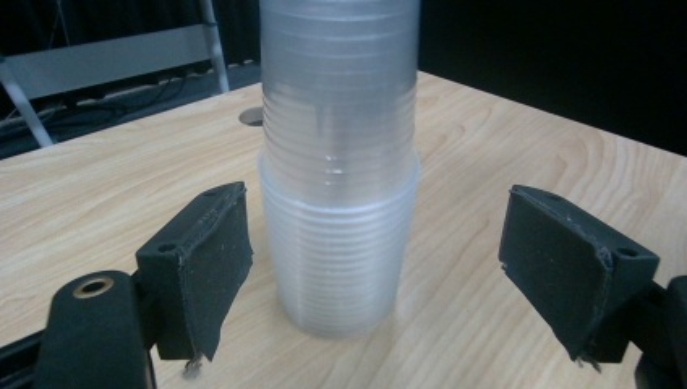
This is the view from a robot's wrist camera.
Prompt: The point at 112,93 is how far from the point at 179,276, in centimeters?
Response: 221.5 cm

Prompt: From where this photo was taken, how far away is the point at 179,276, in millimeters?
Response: 66 mm

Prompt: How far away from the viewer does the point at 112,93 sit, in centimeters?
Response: 185.2 cm

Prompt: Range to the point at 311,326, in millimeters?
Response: 183 mm

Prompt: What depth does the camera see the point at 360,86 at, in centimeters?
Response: 11.0 cm

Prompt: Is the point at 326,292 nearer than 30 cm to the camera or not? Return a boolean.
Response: true

